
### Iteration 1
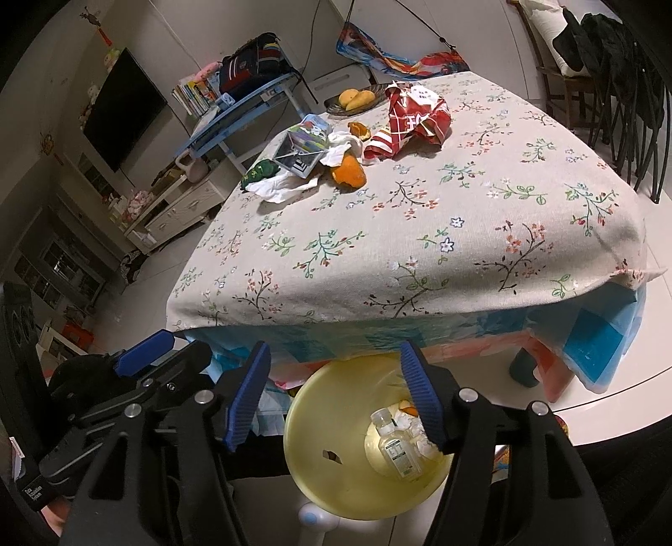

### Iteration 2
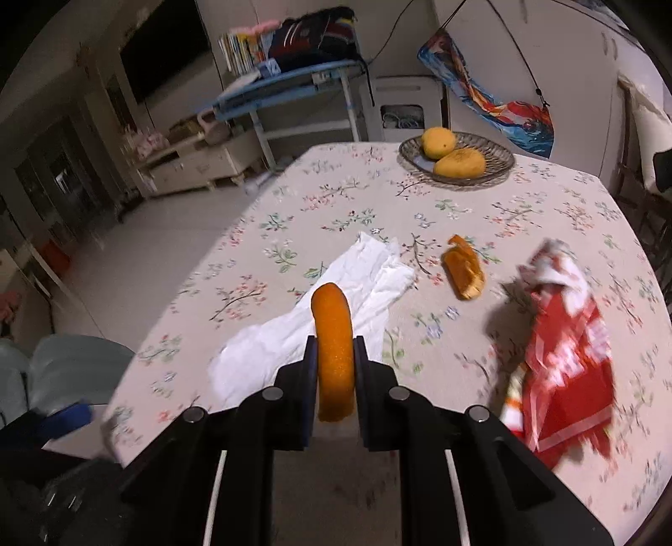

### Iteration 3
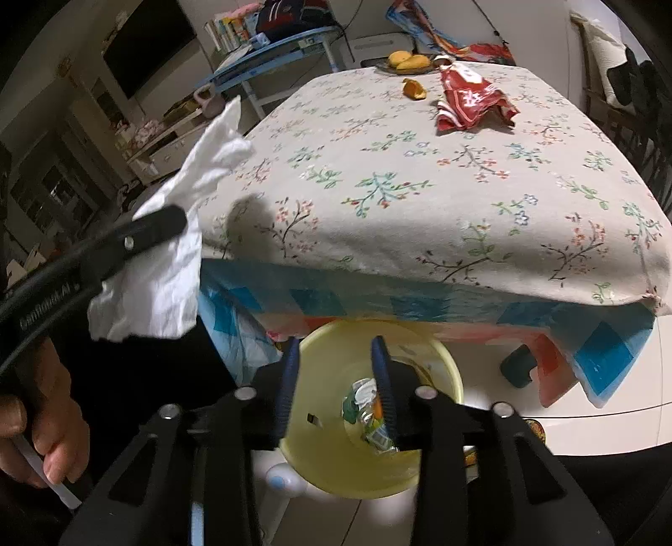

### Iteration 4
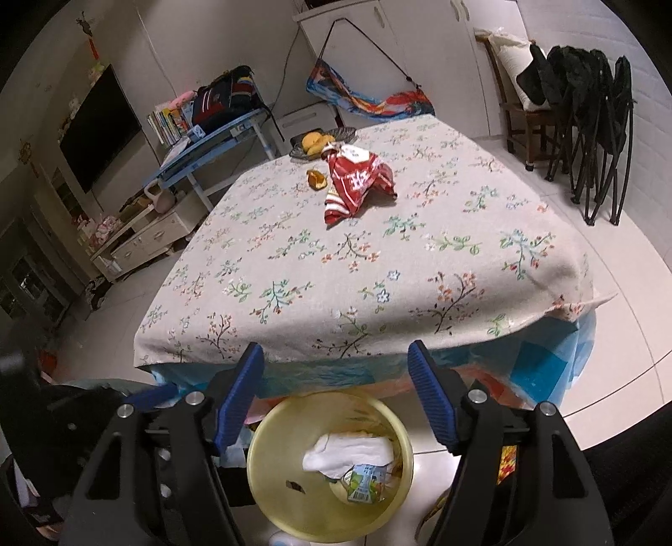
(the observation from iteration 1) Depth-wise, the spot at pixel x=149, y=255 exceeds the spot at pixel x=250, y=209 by 200.8 cm.
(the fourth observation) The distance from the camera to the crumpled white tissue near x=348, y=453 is 38.6 cm.
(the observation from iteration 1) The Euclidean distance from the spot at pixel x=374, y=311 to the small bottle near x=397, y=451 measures 35.3 cm.
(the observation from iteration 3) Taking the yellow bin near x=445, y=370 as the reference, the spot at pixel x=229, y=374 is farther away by 7.4 cm.
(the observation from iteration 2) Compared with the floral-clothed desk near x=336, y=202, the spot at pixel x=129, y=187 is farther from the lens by 196.3 cm.
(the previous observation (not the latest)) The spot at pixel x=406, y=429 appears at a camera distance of 6.7 cm.
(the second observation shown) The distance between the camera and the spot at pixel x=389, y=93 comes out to 87.5 cm.
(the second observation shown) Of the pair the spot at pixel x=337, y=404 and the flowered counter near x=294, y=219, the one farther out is the flowered counter near x=294, y=219.
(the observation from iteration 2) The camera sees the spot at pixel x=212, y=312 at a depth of 20.0 cm.
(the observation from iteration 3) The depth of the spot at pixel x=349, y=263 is 18.3 cm.
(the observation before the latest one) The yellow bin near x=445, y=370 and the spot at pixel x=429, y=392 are 20.4 cm apart.
